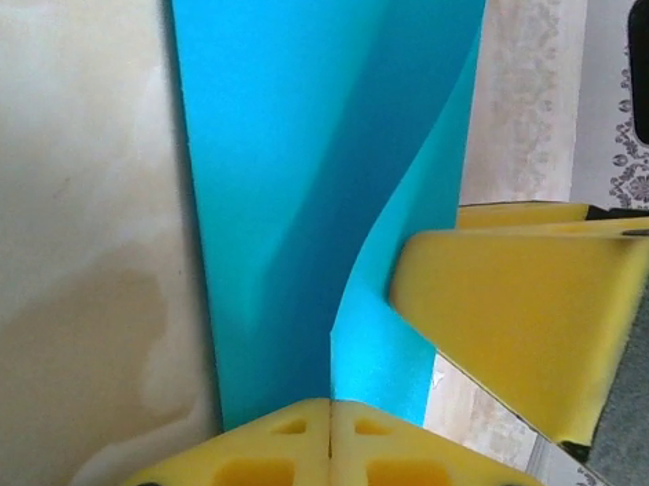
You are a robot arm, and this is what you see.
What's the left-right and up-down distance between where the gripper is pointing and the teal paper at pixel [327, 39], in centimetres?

left: 0.1cm / up: 6.1cm

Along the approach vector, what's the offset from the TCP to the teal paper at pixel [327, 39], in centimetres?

2.9cm

